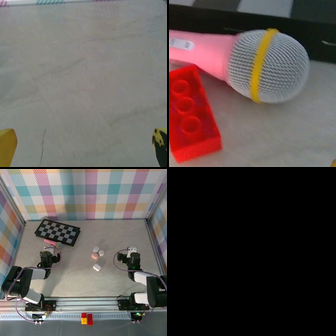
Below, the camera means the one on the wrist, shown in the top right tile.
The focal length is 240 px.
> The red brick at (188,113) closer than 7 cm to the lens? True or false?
false
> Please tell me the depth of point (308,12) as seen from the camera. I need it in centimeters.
about 19.1 cm
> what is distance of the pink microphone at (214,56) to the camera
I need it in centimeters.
about 16.8 cm
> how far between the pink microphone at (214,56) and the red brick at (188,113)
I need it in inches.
about 1.8 in
